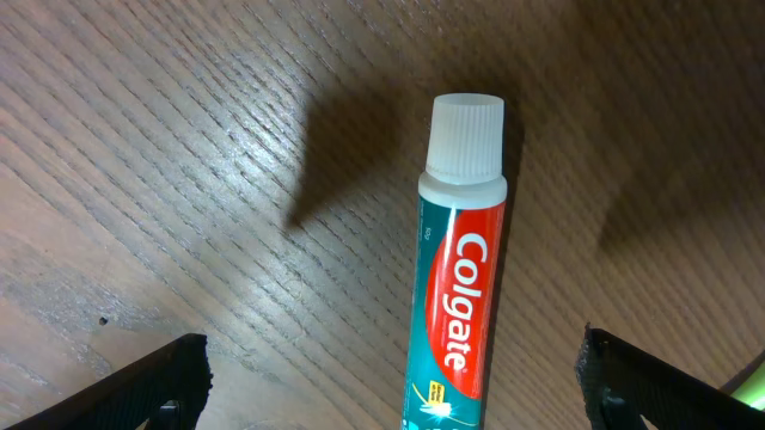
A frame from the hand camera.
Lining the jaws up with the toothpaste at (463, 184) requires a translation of 1.9 centimetres to the right and 3.9 centimetres up.
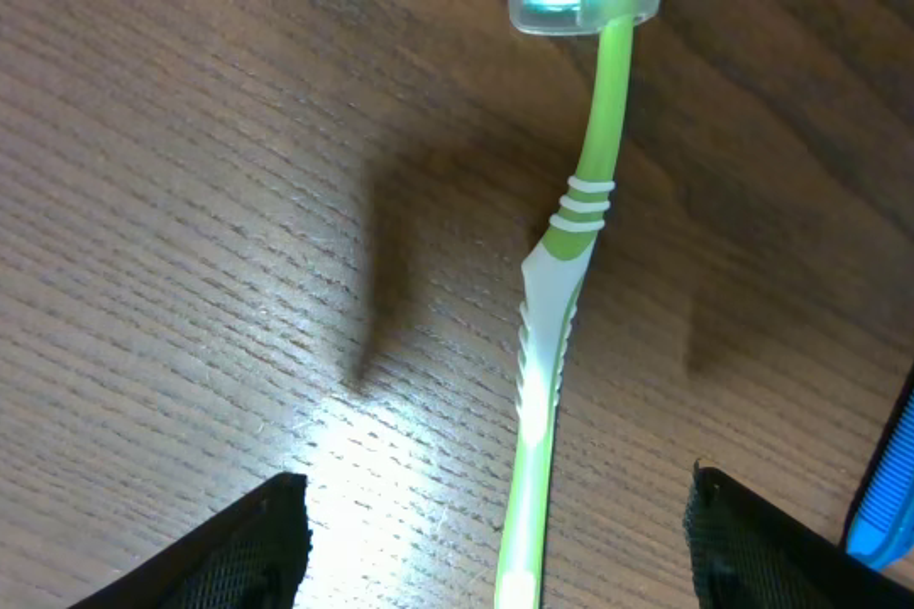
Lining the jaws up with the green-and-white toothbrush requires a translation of 1.4 centimetres to the right and 3.3 centimetres up.
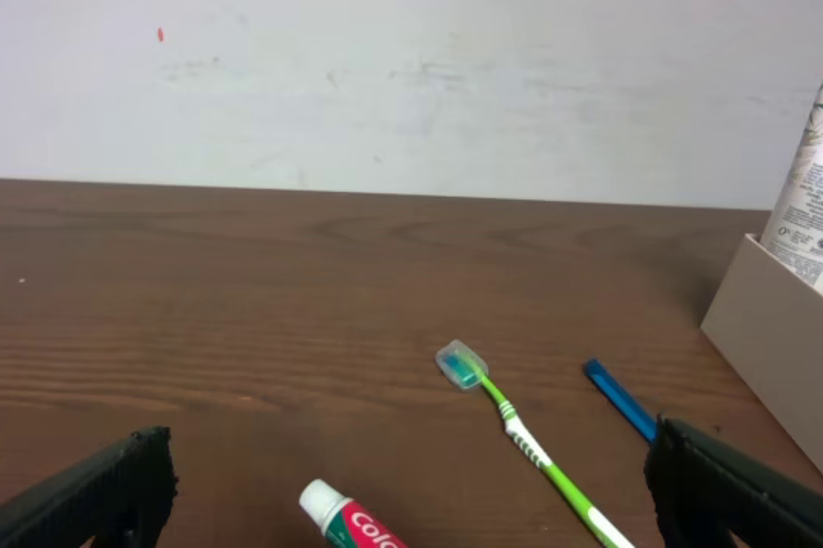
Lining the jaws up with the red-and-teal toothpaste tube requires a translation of 3.5 centimetres to the left and 13.6 centimetres down.
